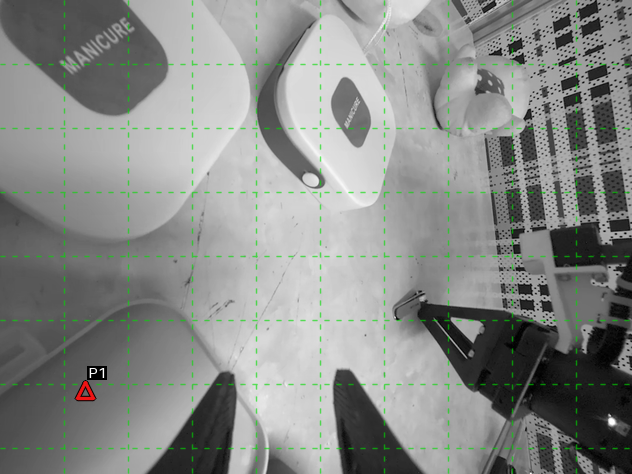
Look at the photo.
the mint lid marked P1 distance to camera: 9.7 cm.
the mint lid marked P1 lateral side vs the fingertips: Left.
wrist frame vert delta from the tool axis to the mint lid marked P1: 0.3 cm down.
